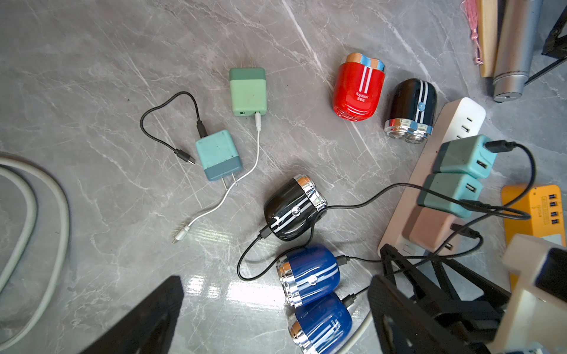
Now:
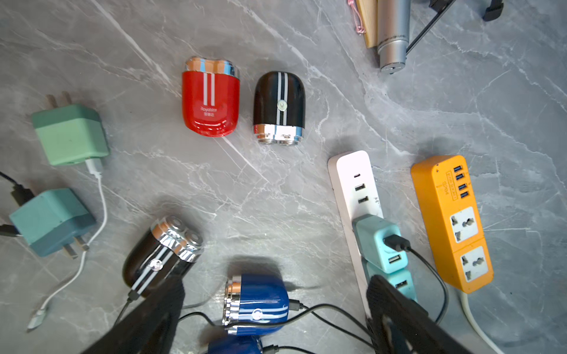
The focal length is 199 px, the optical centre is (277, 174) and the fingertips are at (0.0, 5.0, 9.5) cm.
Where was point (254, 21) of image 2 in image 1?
[394, 36]
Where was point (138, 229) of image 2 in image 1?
[271, 181]
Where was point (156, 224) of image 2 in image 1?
[301, 177]
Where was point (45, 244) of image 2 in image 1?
[216, 171]
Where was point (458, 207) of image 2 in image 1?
[548, 232]
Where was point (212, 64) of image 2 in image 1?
[370, 60]
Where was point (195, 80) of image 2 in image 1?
[357, 70]
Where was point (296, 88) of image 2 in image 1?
[432, 95]
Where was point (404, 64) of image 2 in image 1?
[520, 95]
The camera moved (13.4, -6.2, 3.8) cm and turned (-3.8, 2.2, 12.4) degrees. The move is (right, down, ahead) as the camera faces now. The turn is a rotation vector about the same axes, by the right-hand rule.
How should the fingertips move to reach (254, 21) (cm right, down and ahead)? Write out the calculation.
In image 1: (394, 36)
Lens distortion: small
Corrected for the turn = (394, 36) rotated by (3.8, -2.2, -12.4) degrees = (355, -4)
Parallax in x = 355 - 254 = 101 px
Pixels from centre = 355 - 277 = 78 px
Depth = (focal length × move right - pixels from centre × move ahead) / parallax = (199 × 13.4 - 78 × 3.8) / 101 = (2666.6 - 296.4) / 101 = 2370.2 / 101 = 23.5 cm
Right of the camera ≈ -2.7 cm
Down from the camera ≈ -16.9 cm
Offset = (right, down, depth) - fingertips = (-2.7, -16.9, 23.5) - (0.0, 5.0, 9.5) = (-2.7, -21.9, 14.0) cm
Between the fingers? no
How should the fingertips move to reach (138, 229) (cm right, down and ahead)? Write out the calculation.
In image 1: (271, 181)
Lens distortion: small
Corrected for the turn = (271, 181) rotated by (3.8, -2.2, -12.4) degrees = (264, 170)
Parallax in x = 264 - 138 = 126 px
Pixels from centre = 264 - 277 = -13 px
Depth = (focal length × move right - pixels from centre × move ahead) / parallax = (199 × 13.4 - (-13) × 3.8) / 126 = (2666.6 - (-49.4)) / 126 = 2716 / 126 = 21.6 cm
Right of the camera ≈ -15.1 cm
Down from the camera ≈ 5.6 cm
Offset = (right, down, depth) - fingertips = (-15.1, 5.6, 21.6) - (0.0, 5.0, 9.5) = (-15.1, 0.6, 12.1) cm
Between the fingers? no
